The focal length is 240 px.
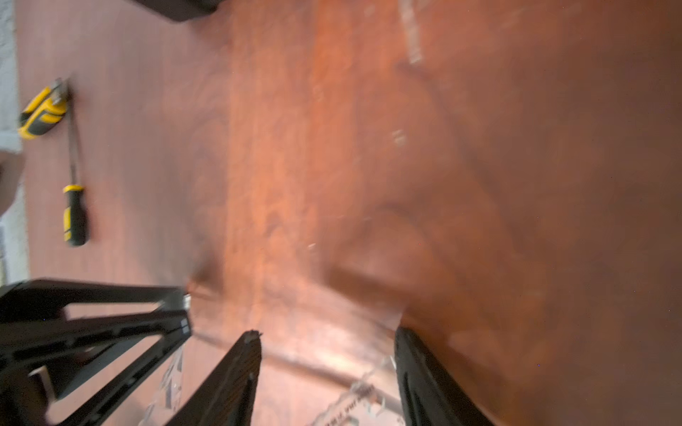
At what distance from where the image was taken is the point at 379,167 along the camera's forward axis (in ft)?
0.310

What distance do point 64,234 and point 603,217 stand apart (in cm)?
44.7

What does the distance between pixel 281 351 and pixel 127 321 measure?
87 millimetres

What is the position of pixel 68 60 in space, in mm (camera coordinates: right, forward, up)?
(-268, 242, 142)

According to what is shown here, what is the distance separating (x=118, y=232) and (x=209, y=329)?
0.134 meters

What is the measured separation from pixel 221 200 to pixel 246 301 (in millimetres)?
57

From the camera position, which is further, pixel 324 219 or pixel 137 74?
pixel 137 74

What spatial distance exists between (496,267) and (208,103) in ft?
0.529

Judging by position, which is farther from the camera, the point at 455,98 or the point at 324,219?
the point at 324,219

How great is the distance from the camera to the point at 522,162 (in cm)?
7.3

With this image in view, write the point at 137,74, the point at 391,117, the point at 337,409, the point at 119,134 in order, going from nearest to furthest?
the point at 391,117, the point at 337,409, the point at 137,74, the point at 119,134

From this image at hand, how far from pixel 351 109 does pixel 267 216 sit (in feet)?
0.212

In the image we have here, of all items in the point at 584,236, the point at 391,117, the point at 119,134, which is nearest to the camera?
the point at 584,236

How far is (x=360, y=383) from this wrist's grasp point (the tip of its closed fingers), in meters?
0.026

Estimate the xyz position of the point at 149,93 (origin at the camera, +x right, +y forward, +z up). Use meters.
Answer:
(-0.132, 0.173, 0.078)

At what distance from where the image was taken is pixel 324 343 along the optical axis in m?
0.113

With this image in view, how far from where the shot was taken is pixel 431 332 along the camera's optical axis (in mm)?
89

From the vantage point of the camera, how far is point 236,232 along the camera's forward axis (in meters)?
0.137

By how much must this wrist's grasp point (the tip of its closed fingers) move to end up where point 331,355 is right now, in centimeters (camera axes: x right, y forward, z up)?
(-0.1, 1.6, -1.3)

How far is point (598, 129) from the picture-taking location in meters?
0.065

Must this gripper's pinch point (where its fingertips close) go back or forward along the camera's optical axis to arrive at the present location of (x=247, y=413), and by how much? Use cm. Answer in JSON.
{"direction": "back", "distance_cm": 2.3}

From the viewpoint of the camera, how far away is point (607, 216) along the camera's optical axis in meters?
0.065

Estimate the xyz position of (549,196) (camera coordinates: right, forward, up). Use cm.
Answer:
(6.4, 7.0, 0.4)

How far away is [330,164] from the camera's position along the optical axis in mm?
105

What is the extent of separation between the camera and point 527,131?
7.2 centimetres

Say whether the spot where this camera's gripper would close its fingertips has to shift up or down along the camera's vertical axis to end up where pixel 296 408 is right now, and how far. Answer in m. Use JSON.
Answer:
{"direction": "down", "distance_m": 0.046}

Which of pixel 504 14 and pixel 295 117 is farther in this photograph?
pixel 295 117
